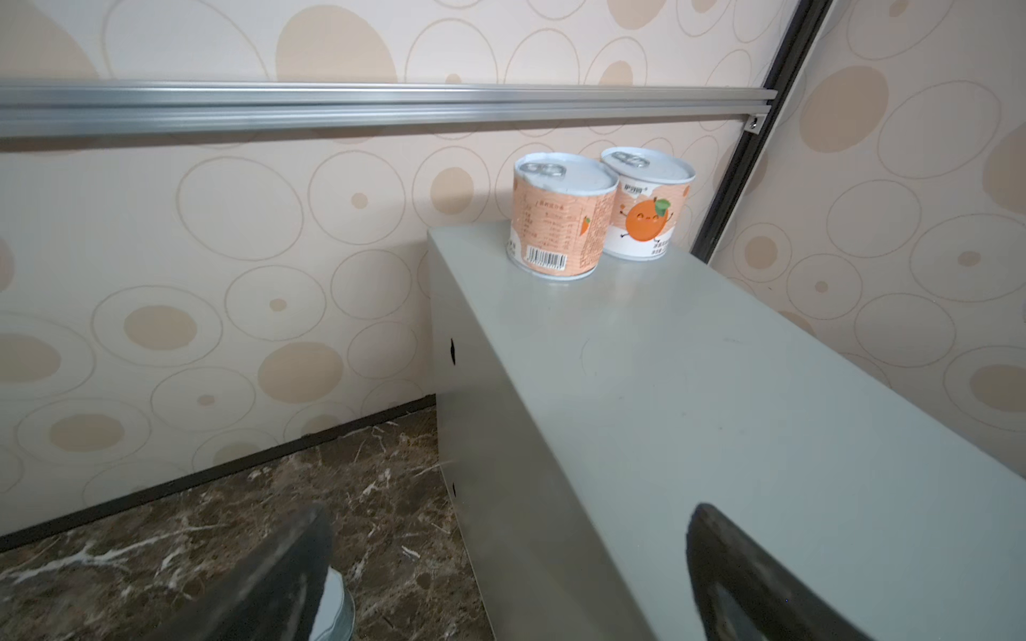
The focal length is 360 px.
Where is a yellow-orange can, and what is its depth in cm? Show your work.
Position in the image: (564, 185)
Edge pixels: (513, 209), (608, 223)
Span in pixels = √((608 − 513)² + (223 − 209)²) = 96 px
True span ≈ 6.8 cm
Depth = focal length × true span / span in pixels = 360 × 6.8 / 96 = 25.5 cm
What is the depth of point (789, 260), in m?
0.634
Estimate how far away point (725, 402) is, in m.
0.194
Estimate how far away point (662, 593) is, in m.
0.125
